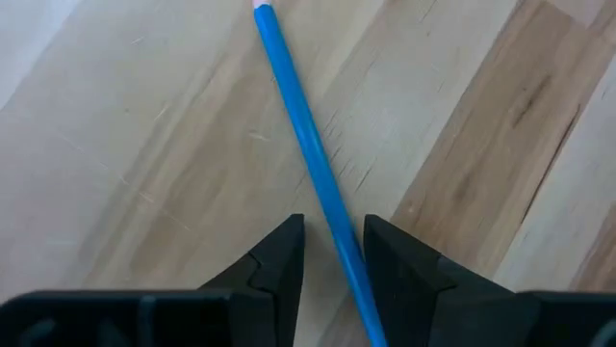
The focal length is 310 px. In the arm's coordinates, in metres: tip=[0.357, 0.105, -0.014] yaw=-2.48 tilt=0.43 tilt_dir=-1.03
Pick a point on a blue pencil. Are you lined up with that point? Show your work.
Blue pencil: pixel (313, 165)
Going straight down, the gripper lands at: (338, 230)
Gap right in the picture ≈ -0.009 m
Gap up in the picture ≈ 0.022 m
Picture right, in the arm's axes = (cos(yaw), sin(yaw)) = (cos(-2.48), sin(-2.48)) = (-0.789, -0.614)
Picture up, in the arm's axes = (-sin(yaw), cos(yaw)) = (0.614, -0.789)
Move = gap right × picture right + gap up × picture up = -0.009 × (-0.789, -0.614) + 0.022 × (0.614, -0.789) = (0.021, -0.012) m
Goal = tip + move = (0.357, 0.105) + (0.021, -0.012) = (0.378, 0.093) m
Length of the move = √(0.021² + (-0.012)²) = 0.024 m
Lined up (within 0.02 m)? 0.024 ≥ 0.02, so no
